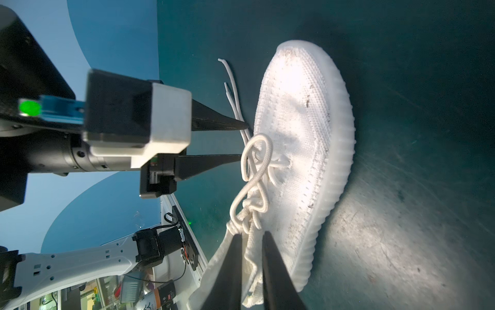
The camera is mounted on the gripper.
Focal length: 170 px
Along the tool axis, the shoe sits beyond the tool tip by six centimetres.
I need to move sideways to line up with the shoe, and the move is four centimetres to the right.
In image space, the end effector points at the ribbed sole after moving up.
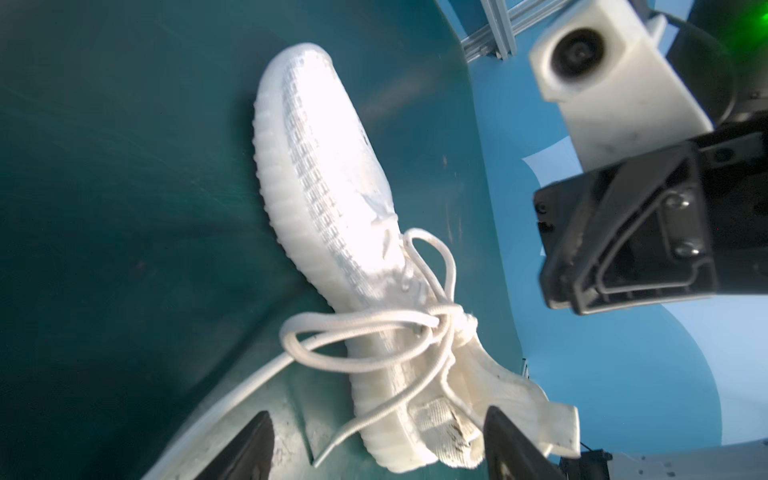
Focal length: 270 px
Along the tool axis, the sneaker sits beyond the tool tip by three centimetres.
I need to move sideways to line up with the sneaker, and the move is three centimetres to the right.
